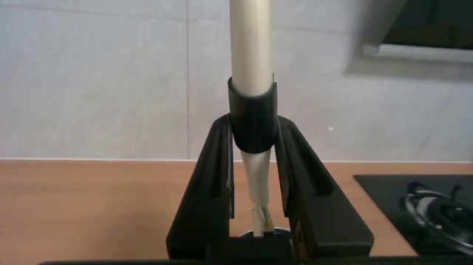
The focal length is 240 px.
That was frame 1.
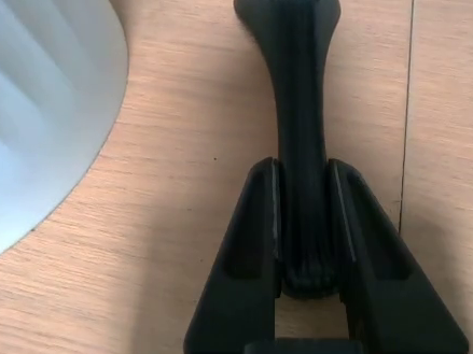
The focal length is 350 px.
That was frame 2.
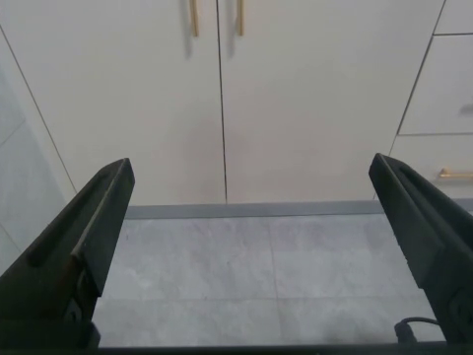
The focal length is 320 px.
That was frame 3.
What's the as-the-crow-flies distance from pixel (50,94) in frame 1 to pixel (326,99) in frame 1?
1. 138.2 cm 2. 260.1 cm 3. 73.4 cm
3
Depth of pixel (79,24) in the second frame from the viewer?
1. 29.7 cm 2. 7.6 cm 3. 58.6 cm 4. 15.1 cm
4
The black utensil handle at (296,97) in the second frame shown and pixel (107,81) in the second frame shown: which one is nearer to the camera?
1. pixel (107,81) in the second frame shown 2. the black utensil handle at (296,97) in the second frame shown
2
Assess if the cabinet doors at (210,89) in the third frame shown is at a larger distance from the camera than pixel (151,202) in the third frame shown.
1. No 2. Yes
1
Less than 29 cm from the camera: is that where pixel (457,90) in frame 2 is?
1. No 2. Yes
2
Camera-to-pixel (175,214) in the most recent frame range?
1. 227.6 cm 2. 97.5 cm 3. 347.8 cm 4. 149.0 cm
2
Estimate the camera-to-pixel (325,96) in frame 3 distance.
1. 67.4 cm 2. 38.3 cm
1
